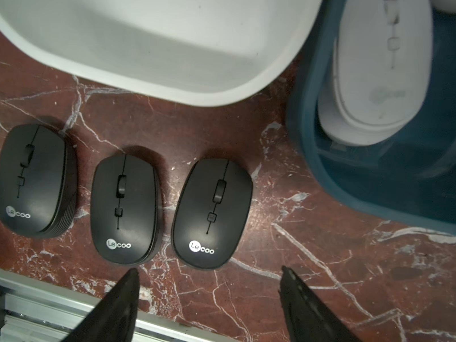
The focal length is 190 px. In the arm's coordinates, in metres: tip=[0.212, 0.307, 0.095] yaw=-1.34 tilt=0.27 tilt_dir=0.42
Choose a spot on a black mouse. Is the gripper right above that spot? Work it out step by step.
Black mouse: at (212, 210)
Where the gripper would land: (214, 222)
Error right in the image ≈ -0.002 m
Error up in the image ≈ 0.009 m
Image right, in the arm's axes = (cos(yaw), sin(yaw)) = (cos(-1.34), sin(-1.34)) = (0.229, -0.973)
Image up, in the arm's axes = (-sin(yaw), cos(yaw)) = (0.973, 0.229)
Move = error right × image right + error up × image up = -0.002 × (0.229, -0.973) + 0.009 × (0.973, 0.229) = (0.008, 0.004) m
Goal = tip + move = (0.212, 0.307) + (0.008, 0.004) = (0.220, 0.311) m
Length of the move = √(0.008² + 0.004²) = 0.009 m
Lined up (within 0.02 m)? 0.009 < 0.02, so yes
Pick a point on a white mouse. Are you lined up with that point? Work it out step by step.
White mouse: at (381, 64)
Where the gripper would land: (214, 222)
Error right in the image ≈ 0.099 m
Error up in the image ≈ 0.104 m
Image right, in the arm's axes = (cos(yaw), sin(yaw)) = (cos(-1.34), sin(-1.34)) = (0.229, -0.973)
Image up, in the arm's axes = (-sin(yaw), cos(yaw)) = (0.973, 0.229)
Move = error right × image right + error up × image up = 0.099 × (0.229, -0.973) + 0.104 × (0.973, 0.229) = (0.124, -0.073) m
Goal = tip + move = (0.212, 0.307) + (0.124, -0.073) = (0.336, 0.234) m
Length of the move = √(0.124² + (-0.073)²) = 0.144 m
Lined up (within 0.02 m)? 0.144 ≥ 0.02, so no
